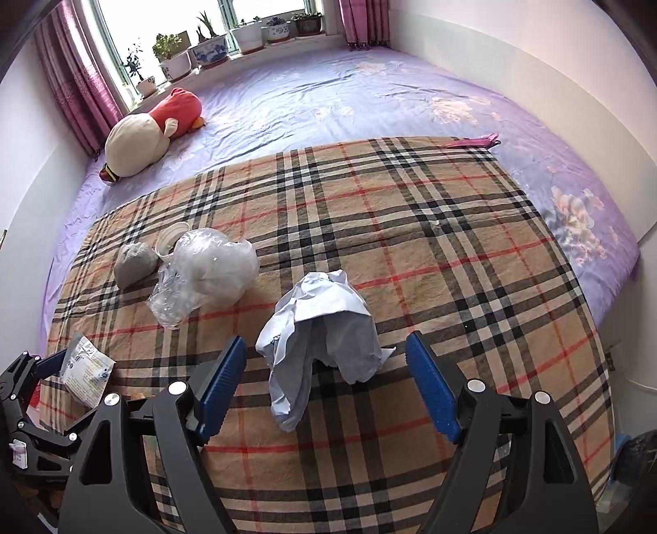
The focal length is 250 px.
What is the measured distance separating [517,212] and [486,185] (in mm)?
39

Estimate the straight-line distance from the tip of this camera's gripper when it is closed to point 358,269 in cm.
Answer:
5.1

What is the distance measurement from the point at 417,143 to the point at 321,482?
0.300 m

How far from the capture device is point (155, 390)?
127 millimetres

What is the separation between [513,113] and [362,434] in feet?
3.749

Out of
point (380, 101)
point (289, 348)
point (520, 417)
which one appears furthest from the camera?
point (380, 101)

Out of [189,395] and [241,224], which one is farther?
[241,224]

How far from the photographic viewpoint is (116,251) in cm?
21.3

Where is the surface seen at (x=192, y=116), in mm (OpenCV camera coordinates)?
(-574, -653, 811)

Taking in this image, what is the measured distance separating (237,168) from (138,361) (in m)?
0.216

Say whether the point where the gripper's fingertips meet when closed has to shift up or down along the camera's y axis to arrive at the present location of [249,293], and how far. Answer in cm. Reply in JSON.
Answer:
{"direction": "up", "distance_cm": 2.2}

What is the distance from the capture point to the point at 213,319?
15.2 centimetres

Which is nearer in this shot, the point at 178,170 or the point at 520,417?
the point at 520,417

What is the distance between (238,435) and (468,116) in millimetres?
1032

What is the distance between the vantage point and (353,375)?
0.101 metres

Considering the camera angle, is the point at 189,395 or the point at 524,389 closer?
the point at 189,395

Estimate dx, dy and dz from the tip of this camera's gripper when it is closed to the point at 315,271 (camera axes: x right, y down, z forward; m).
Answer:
(-0.009, -0.036, 0.033)

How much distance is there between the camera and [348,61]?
42.39 inches

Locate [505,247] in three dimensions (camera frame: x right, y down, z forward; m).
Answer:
(0.130, -0.016, 0.151)

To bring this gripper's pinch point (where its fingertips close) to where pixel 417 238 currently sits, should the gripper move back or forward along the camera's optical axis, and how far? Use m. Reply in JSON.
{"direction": "forward", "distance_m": 0.036}

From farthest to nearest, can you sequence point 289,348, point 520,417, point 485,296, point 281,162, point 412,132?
point 412,132, point 281,162, point 485,296, point 289,348, point 520,417

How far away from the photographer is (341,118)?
0.730m

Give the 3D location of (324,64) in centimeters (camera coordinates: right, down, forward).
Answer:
(-2.1, -116.4, 107.9)

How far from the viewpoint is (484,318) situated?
12.7 centimetres

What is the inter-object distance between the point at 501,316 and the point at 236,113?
1.139 metres

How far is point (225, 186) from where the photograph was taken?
23.7 cm

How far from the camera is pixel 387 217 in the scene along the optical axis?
0.180 metres
